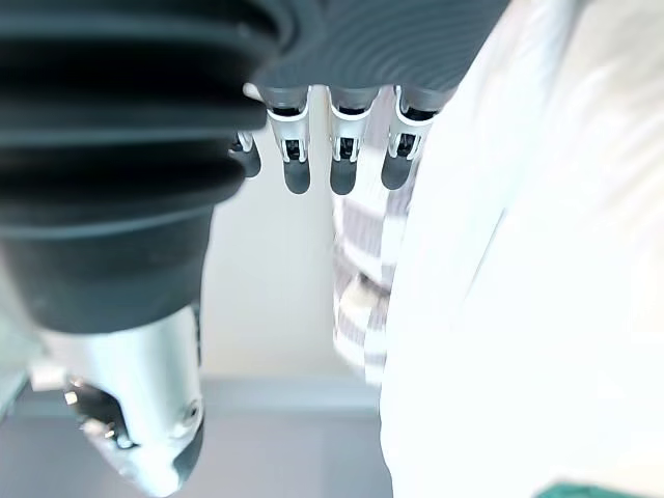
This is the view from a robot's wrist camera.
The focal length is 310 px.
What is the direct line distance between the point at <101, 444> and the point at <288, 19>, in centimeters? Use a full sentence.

The direct distance between the point at <101, 444> and the point at <288, 19> works out to 9.9 cm.

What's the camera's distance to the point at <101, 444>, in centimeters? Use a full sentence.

The picture puts the point at <101, 444> at a depth of 7.4 cm.

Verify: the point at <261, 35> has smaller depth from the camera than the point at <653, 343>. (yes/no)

Yes

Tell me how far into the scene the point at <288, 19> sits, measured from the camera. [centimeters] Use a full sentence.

From the lens, the point at <288, 19> is about 5.3 cm away.

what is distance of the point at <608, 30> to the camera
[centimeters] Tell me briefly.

The camera depth at the point at <608, 30> is 14.2 cm.

